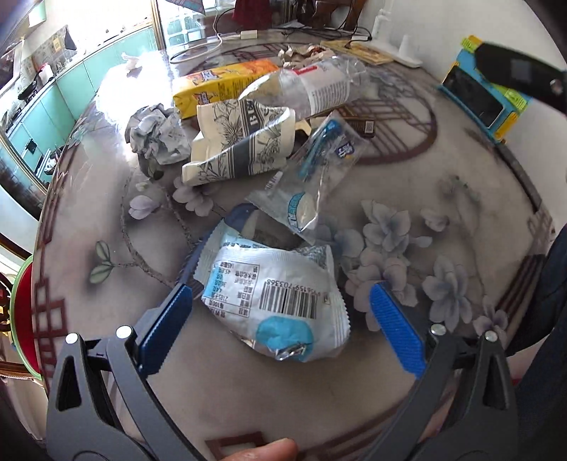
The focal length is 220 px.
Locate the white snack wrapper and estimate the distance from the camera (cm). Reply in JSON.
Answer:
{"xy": [279, 288], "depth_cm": 10.5}

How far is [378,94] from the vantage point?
275 mm

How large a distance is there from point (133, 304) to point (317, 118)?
230 millimetres

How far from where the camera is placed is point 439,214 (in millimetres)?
172

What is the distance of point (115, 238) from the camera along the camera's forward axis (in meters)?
0.149

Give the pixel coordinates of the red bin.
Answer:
(21, 316)

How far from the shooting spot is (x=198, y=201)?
0.168 m

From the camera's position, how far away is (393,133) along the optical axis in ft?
0.742

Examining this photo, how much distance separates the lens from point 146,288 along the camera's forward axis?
0.132 metres

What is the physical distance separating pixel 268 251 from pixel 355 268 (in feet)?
0.225

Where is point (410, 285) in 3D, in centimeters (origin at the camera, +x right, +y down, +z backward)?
(9.7, 4.8, -14.0)

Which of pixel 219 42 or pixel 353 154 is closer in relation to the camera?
pixel 353 154

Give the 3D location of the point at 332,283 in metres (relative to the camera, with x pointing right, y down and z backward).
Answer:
(0.030, 0.037, -0.127)

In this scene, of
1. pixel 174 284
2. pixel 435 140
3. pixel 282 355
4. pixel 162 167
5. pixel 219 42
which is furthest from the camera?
pixel 219 42

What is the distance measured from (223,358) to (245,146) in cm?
14.1

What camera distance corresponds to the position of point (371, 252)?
0.153m

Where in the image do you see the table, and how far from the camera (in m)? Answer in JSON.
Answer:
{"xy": [461, 227], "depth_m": 0.167}

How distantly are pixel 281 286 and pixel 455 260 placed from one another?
0.539 feet

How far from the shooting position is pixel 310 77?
0.167 metres

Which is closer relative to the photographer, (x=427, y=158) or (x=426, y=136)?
(x=427, y=158)
